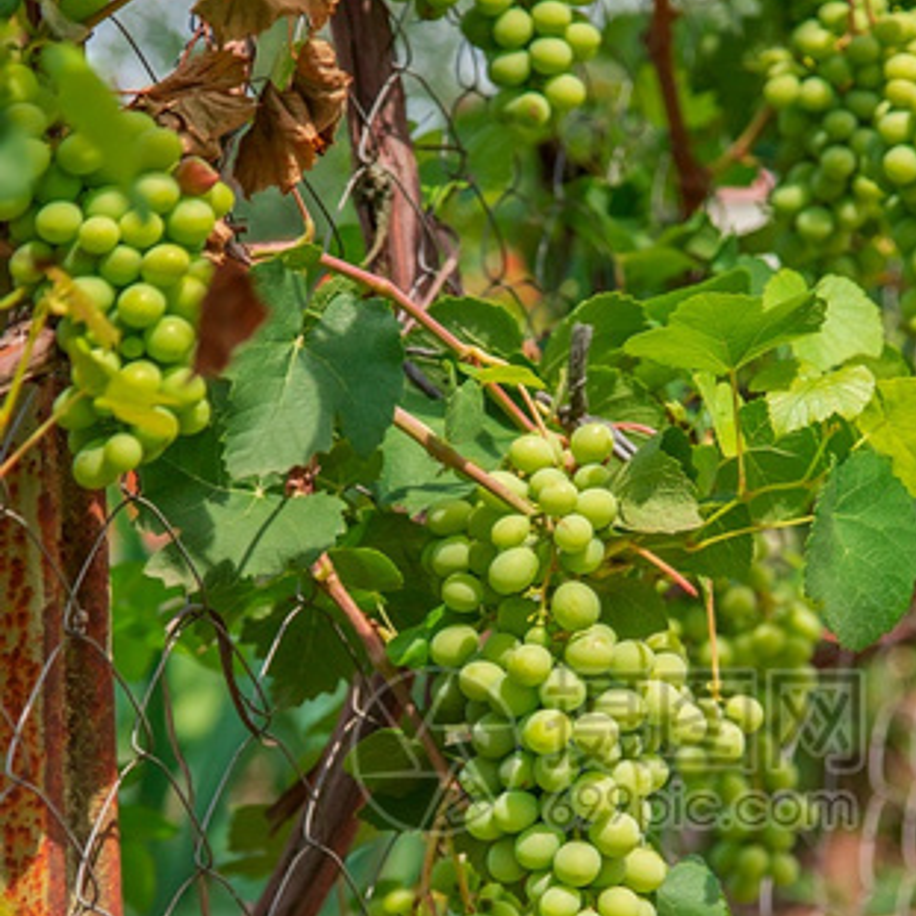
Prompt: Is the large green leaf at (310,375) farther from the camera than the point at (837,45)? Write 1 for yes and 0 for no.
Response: 0

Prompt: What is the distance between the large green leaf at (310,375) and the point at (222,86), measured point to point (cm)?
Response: Just about 9.7cm.

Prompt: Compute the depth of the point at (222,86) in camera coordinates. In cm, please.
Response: Looks like 87.3cm.

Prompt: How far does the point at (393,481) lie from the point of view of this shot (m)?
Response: I'd estimate 0.950m.

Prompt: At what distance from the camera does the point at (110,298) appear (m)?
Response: The depth is 0.819m.

